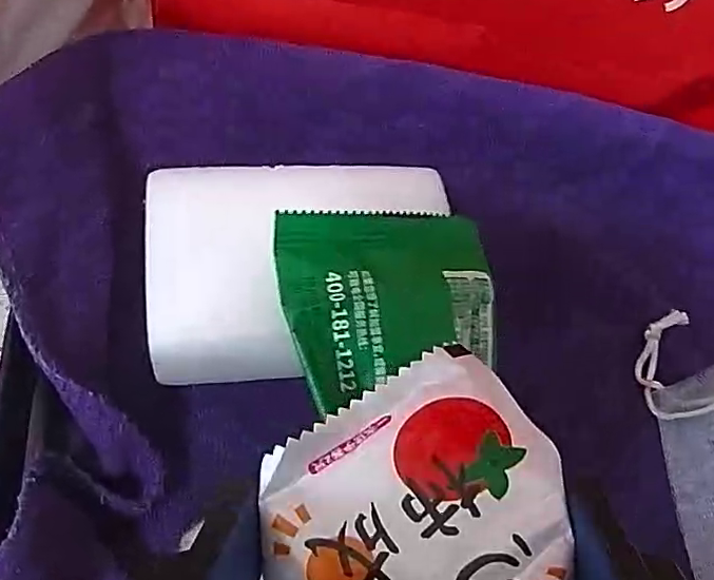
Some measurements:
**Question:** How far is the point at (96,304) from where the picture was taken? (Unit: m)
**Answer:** roughly 0.147 m

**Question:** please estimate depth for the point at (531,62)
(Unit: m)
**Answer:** roughly 0.199 m

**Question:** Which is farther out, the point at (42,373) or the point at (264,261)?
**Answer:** the point at (264,261)

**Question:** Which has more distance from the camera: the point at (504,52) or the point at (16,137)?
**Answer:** the point at (504,52)

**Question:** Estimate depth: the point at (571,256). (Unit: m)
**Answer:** roughly 0.209 m

